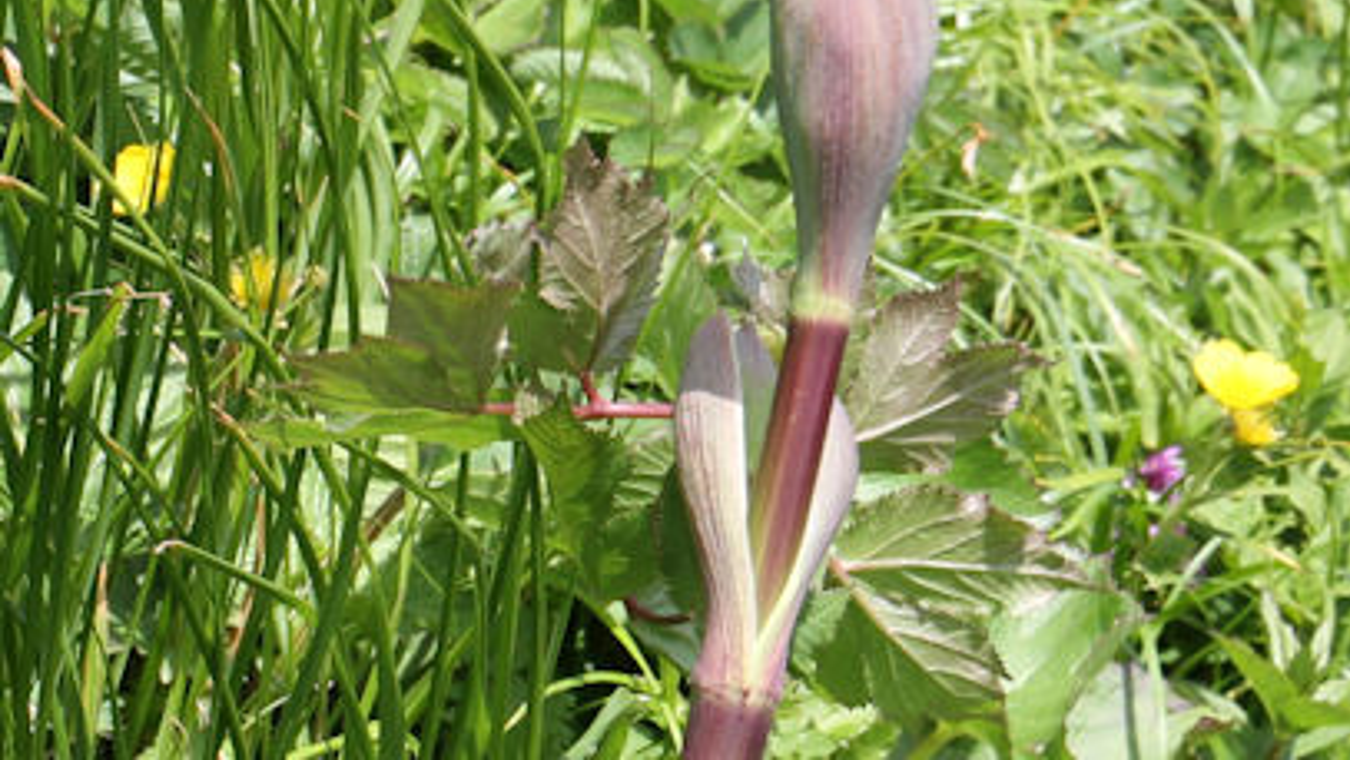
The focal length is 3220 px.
**Question:** How long is the green leaf at <386, 426> physically?
**Answer:** I'd guess 4.6cm.

**Question:** How long is the yellow buttercup flower at <1242, 376> physically?
**Answer:** I'd guess 2.7cm.

**Question:** Width across the palmate leaf at <930, 602>, please.
**Answer:** About 4.3cm.

**Question:** Range to the purple bud sheath at <840, 137>?
**Answer:** 52.6cm or so.

**Question:** Which is further off, the yellow buttercup flower at <1242, 376> or the palmate leaf at <930, 602>?
**Answer:** Farther: the yellow buttercup flower

**Question:** Estimate the distance from the camera to the green leaf at <386, 426>.
**Answer:** 56.0cm, roughly.

